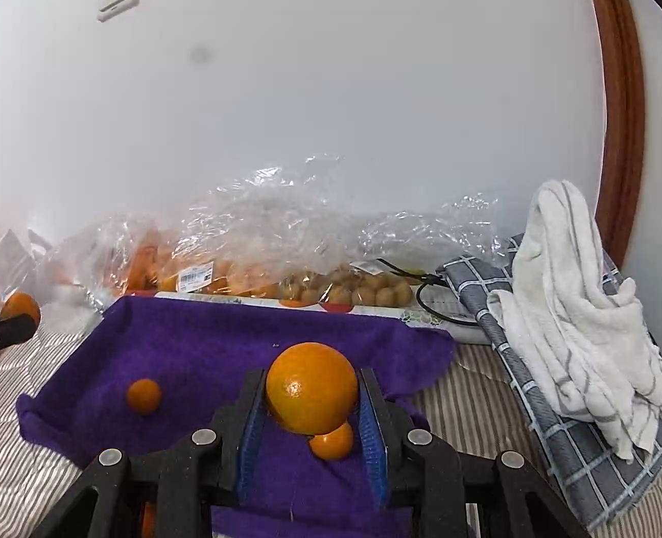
By my estimate, the grey checked cloth seen at (x=561, y=434) is sixteen centimetres from the camera.
The straight-line distance between the smaller orange seen at (x=333, y=444) and the grey checked cloth seen at (x=561, y=434) is seventeen centimetres.
Straight-line distance, the white towel seen at (x=582, y=318) to the spot at pixel (x=232, y=92): forty-seven centimetres.
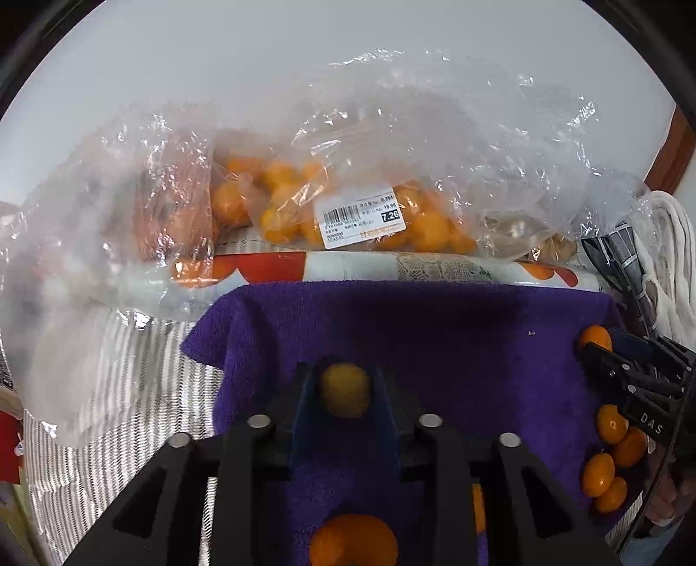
By my estimate, the price label seen at (x=363, y=217) is eighteen centimetres from the camera.
The straight-line distance between the rolled patterned cloth seen at (x=348, y=265) and the small yellowish kumquat seen at (x=343, y=389) is seven centimetres.
Straight-line distance, the purple towel seen at (x=435, y=340) to the price label seen at (x=363, y=217): nine centimetres.
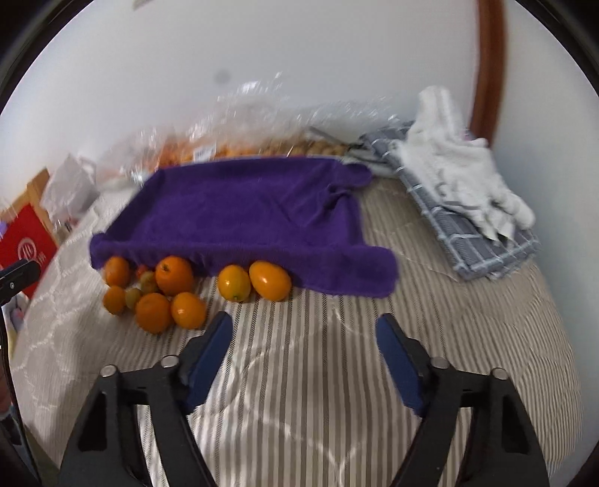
By my estimate, the bed seen at (x=337, y=356) is seventeen centimetres from the camera.
The straight-line distance between the bed seen at (x=337, y=356) and the spot at pixel (x=447, y=290) is fourteen centimetres.
Straight-line distance, the spread purple towel seen at (x=243, y=209) to the spot at pixel (x=119, y=243): eighteen centimetres.
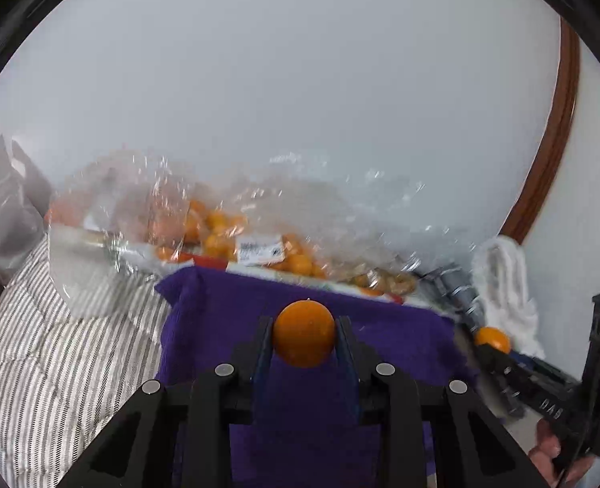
By my estimate, the purple cloth seen at (x=236, y=303) is twenty-three centimetres from the camera.
The straight-line distance between the small orange fruit seen at (x=304, y=334) and the purple cloth seen at (x=236, y=303) is fifteen centimetres.
Straight-line distance, the spot at pixel (x=490, y=272) to the spot at pixel (x=269, y=52): fifty-three centimetres.
